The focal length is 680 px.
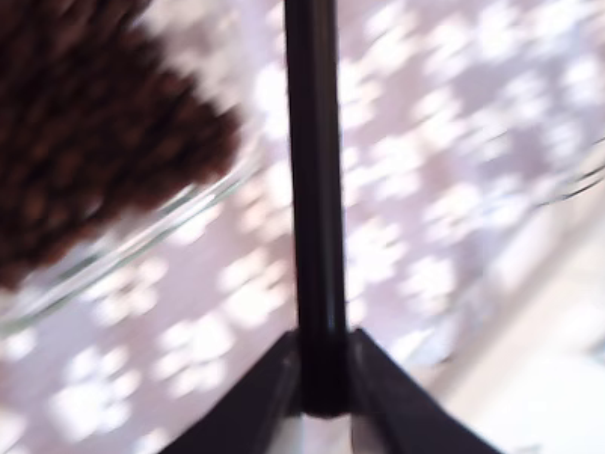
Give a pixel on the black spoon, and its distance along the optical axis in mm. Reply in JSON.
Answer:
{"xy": [308, 134], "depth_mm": 116}

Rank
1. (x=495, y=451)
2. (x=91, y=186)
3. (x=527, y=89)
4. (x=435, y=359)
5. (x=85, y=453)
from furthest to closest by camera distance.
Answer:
(x=527, y=89) > (x=435, y=359) > (x=85, y=453) > (x=91, y=186) > (x=495, y=451)

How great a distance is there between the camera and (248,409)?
0.326ft

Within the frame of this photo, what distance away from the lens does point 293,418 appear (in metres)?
0.113

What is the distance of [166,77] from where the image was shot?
22.6 centimetres

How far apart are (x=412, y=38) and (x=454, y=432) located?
289 millimetres

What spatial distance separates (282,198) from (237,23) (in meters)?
0.077

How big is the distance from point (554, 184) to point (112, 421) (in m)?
0.300

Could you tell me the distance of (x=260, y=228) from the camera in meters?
0.299

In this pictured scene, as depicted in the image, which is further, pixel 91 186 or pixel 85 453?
pixel 85 453

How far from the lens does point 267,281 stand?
0.997 feet

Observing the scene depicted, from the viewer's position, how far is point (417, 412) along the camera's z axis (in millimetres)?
97

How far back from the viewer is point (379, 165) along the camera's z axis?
340 millimetres

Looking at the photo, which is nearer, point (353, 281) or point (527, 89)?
point (353, 281)

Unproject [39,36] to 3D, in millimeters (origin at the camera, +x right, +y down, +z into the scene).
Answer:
(-79, -57, 203)

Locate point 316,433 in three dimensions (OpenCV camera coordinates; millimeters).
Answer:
(6, 96, 323)

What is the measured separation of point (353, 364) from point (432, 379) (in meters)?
0.268

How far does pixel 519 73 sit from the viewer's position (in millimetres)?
403
